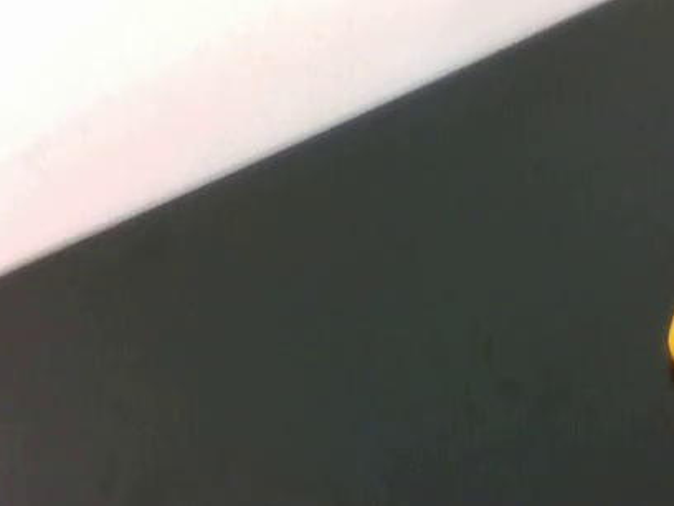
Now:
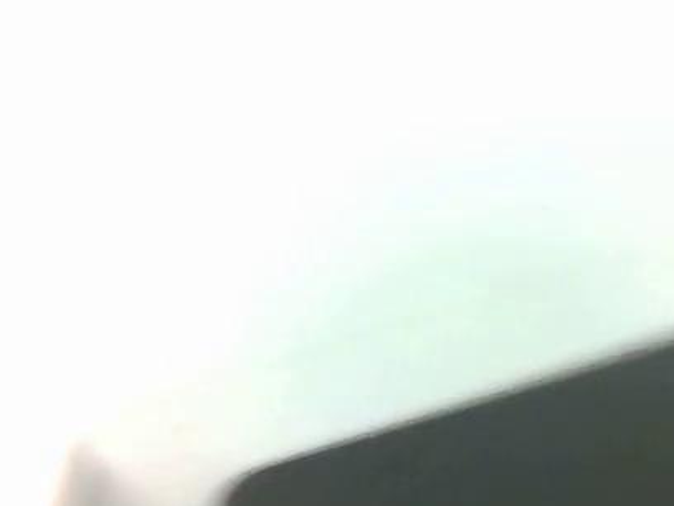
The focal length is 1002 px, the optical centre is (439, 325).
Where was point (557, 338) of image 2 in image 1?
[326, 109]
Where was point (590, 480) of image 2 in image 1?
[373, 257]
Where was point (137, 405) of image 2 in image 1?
out of view
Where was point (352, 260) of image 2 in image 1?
[96, 50]
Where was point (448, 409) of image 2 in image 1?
[225, 193]
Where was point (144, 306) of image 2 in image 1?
out of view
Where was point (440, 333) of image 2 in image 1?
[205, 117]
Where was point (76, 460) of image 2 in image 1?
out of view
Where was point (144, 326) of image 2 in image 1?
out of view
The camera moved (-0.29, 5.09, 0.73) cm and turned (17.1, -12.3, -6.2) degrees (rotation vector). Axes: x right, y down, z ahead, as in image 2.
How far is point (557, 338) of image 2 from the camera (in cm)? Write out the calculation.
Match in image 1: (326, 109)
Lens distortion: small
With the camera's turn undone = (326, 109) rotated by (-17.1, 12.3, 6.2) degrees = (551, 413)
Shift in y = 413 - 338 = 75 px
Pixels from centre = 413 - 325 = 88 px
Depth = (focal length * move down - pixels from centre * move ahead) / shift = (1002 * 5.09 - 88 * 0.73) / 75 = (5100.18 - 64.24) / 75 = 5035.94 / 75 = 67.1 cm
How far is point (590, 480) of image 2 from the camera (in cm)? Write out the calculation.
Match in image 1: (373, 257)
Lens distortion: small
With the camera's turn undone = (373, 257) rotated by (-17.1, 12.3, 6.2) degrees = (583, 567)
Shift in y = 567 - 480 = 87 px
Pixels from centre = 567 - 325 = 242 px
Depth = (focal length * move down - pixels from centre * move ahead) / shift = (1002 * 5.09 - 242 * 0.73) / 87 = (5100.18 - 176.66) / 87 = 4923.52 / 87 = 56.6 cm
